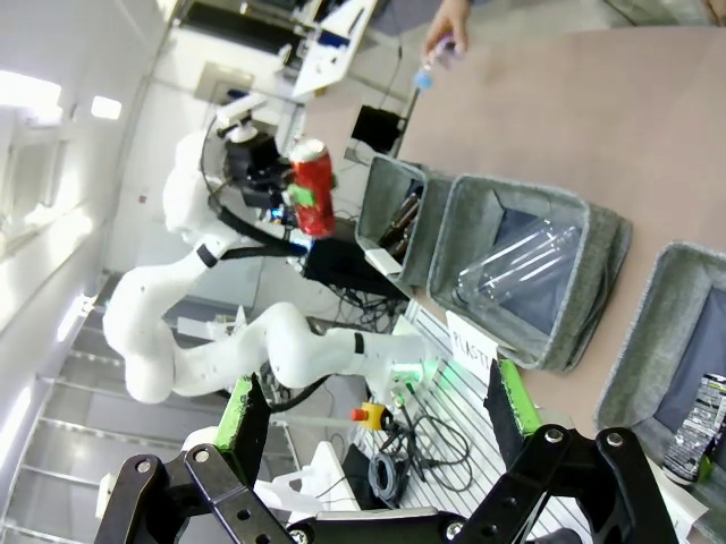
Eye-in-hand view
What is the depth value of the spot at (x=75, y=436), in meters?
2.473 meters.
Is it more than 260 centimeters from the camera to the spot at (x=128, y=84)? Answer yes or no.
Yes.
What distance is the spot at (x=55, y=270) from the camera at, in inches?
114.3 inches.
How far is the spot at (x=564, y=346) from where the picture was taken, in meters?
0.469 meters.
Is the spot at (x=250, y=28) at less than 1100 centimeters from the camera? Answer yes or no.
Yes.
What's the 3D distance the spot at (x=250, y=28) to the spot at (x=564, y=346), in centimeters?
585.3 centimeters.
